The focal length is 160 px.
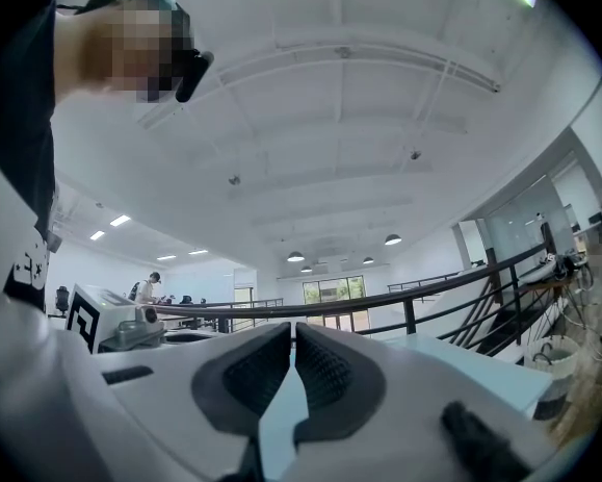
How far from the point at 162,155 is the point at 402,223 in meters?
7.675

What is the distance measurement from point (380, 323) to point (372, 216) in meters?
5.302

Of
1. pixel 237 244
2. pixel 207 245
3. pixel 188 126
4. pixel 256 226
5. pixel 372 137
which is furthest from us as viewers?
pixel 256 226

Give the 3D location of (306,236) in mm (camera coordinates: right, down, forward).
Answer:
(225, -179, 6690)

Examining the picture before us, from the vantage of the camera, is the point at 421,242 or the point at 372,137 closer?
the point at 372,137

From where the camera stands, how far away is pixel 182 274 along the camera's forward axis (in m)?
5.620

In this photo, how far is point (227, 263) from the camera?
19.421 feet

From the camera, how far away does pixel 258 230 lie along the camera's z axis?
5890 millimetres

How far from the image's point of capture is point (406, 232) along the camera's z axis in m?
5.720

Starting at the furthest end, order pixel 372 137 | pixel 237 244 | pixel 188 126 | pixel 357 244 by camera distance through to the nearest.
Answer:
1. pixel 357 244
2. pixel 237 244
3. pixel 372 137
4. pixel 188 126

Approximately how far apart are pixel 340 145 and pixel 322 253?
17.197 feet

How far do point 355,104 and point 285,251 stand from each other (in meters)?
6.214

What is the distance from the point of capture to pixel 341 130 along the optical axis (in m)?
2.536

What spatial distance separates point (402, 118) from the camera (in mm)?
2251

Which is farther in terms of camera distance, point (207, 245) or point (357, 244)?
point (357, 244)

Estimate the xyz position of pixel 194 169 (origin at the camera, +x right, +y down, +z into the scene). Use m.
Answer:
(-2.264, -1.576, 2.807)

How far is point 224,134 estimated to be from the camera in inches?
91.83

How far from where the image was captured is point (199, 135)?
2.180 meters

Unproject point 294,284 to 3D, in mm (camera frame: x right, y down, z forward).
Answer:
(-286, 2080, 7274)

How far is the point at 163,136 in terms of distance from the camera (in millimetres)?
1902

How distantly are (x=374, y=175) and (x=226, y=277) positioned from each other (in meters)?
6.109

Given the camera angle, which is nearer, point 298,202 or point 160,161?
point 160,161

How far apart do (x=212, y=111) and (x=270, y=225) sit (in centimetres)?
407.6
